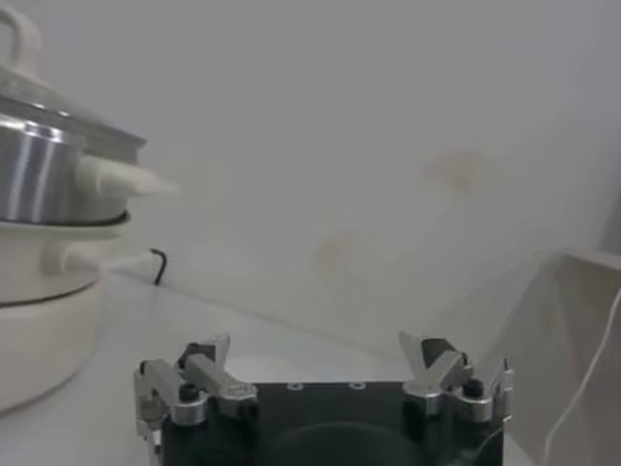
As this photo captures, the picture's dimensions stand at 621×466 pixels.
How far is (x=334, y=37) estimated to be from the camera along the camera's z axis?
0.685 m

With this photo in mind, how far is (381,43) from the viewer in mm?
688

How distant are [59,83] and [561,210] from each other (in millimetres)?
839

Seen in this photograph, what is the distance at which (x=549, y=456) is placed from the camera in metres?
0.553

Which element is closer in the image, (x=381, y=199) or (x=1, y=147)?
(x=1, y=147)

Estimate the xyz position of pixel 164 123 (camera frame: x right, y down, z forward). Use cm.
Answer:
(-23.5, -17.5, 68.7)

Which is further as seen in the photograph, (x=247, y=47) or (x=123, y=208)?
(x=247, y=47)

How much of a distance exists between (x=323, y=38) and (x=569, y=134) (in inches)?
16.73

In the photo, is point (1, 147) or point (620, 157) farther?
point (620, 157)

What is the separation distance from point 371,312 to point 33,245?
1.780 feet

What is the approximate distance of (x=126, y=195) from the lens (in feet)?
0.955

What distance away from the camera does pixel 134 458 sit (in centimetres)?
30.2

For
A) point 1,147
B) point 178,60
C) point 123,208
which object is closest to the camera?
point 1,147

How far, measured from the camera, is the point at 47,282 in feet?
0.959

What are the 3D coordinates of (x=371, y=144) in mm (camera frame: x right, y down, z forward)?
(98, -141, 698)

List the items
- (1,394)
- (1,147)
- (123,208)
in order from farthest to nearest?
(123,208)
(1,394)
(1,147)

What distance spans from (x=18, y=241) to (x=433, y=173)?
593mm

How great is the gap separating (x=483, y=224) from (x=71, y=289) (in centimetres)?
61.2

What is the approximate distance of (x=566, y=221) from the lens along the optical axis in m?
0.719

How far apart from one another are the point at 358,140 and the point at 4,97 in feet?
1.730

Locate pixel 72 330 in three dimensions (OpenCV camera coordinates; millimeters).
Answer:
(-188, 77, 331)

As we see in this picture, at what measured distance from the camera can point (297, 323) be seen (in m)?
0.712

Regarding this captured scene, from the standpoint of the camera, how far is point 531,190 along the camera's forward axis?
2.340ft
